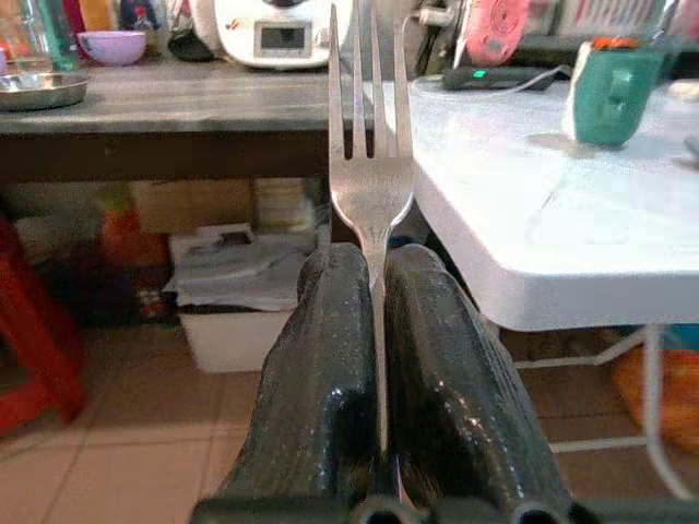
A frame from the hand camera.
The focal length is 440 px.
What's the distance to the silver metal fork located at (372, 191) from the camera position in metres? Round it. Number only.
0.12

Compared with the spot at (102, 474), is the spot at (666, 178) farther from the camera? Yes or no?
no

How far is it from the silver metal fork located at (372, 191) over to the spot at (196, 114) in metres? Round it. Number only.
0.54

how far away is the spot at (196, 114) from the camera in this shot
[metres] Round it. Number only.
0.58

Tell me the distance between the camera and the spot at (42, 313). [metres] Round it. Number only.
0.95

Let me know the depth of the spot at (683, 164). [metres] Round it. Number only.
0.43

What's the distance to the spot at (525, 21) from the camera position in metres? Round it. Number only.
0.83

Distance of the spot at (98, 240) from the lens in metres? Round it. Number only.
1.19

